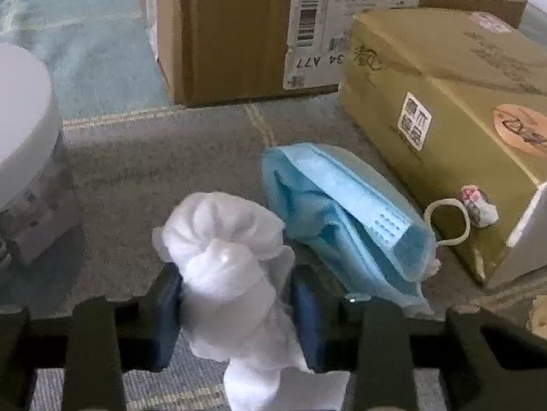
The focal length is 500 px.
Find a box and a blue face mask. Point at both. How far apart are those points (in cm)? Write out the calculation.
Box: pixel (470, 110), depth ≈ 16.8 cm
Blue face mask: pixel (332, 201), depth ≈ 16.9 cm
Offset across the image ≈ 6.2 cm
Depth offset = 16.9 − 16.8 = 0.1 cm
Total distance = √(offset across the image² + depth offset²) = √(6.2² + 0.1²) = 6.2 cm
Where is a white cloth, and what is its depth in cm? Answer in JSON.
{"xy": [232, 258], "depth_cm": 12.6}
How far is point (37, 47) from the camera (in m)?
0.30
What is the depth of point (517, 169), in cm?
14.8
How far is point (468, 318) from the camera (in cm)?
8.4
